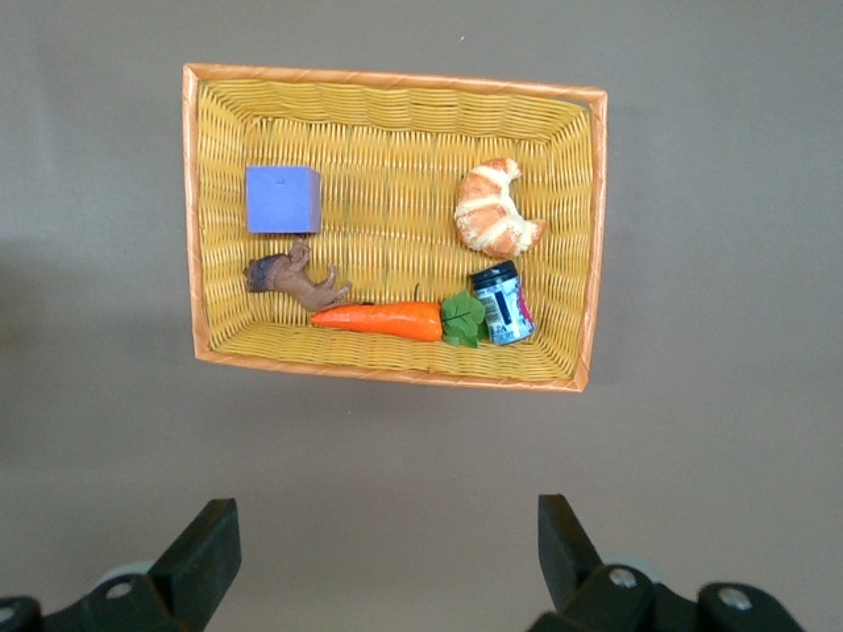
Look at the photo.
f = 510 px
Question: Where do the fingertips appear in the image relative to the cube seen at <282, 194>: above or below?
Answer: below

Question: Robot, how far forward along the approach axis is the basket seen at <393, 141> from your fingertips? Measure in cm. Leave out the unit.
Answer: 39.4

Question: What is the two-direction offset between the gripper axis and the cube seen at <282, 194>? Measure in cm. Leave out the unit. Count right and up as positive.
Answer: (-12.2, 14.0)

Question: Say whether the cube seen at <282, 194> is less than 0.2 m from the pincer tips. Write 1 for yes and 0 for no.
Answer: 0

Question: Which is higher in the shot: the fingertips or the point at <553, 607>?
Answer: the fingertips

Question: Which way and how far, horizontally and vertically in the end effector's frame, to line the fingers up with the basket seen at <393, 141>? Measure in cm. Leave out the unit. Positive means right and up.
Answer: (-1.8, 20.0)

